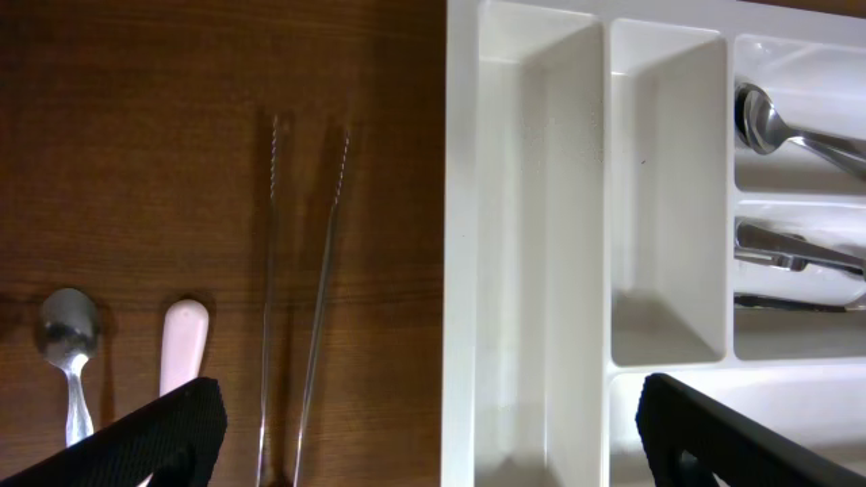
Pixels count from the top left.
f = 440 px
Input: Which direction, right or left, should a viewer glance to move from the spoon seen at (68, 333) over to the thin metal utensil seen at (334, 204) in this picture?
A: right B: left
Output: A
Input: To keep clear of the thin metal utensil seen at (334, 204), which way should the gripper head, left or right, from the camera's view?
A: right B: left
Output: A
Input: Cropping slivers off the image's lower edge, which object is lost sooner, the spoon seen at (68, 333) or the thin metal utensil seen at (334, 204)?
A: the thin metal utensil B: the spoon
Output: B
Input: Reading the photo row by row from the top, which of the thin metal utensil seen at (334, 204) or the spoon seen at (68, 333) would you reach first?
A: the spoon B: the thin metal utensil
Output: B
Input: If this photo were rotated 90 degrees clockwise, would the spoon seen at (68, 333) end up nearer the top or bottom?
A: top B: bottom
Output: A
